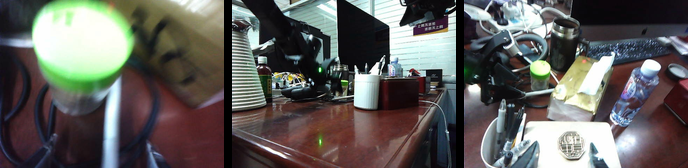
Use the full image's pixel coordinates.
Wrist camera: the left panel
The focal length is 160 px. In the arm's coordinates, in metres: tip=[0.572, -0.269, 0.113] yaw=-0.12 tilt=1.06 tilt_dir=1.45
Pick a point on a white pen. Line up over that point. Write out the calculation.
White pen: pixel (112, 122)
Where the gripper would land: (102, 156)
Gap right in the picture ~ 0.007 m
Gap up in the picture ~ 0.024 m
Picture right, in the arm's axes = (cos(yaw), sin(yaw)) = (cos(-0.12), sin(-0.12)) = (0.993, -0.120)
Picture up, in the arm's axes = (-sin(yaw), cos(yaw)) = (0.120, 0.993)
Move = gap right * picture right + gap up * picture up = 0.007 * (0.993, -0.120) + 0.024 * (0.120, 0.993) = (0.010, 0.023) m
Target = tip + move = (0.572, -0.269) + (0.010, 0.023) = (0.582, -0.246) m
Length of the move = sqrt(0.010**2 + 0.023**2) = 0.025 m
Lined up to begin with (within 0.02 m)? 0.025 >= 0.02, so no
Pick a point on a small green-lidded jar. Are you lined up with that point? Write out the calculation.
Small green-lidded jar: pixel (82, 46)
Where the gripper would land: (102, 156)
Gap right in the picture ~ -0.009 m
Gap up in the picture ~ 0.038 m
Picture right, in the arm's axes = (cos(yaw), sin(yaw)) = (cos(-0.12), sin(-0.12)) = (0.993, -0.120)
Picture up, in the arm's axes = (-sin(yaw), cos(yaw)) = (0.120, 0.993)
Move = gap right * picture right + gap up * picture up = -0.009 * (0.993, -0.120) + 0.038 * (0.120, 0.993) = (-0.004, 0.039) m
Target = tip + move = (0.572, -0.269) + (-0.004, 0.039) = (0.568, -0.230) m
Length of the move = sqrt((-0.004)**2 + 0.039**2) = 0.039 m
Lined up (within 0.02 m)? 0.039 >= 0.02, so no
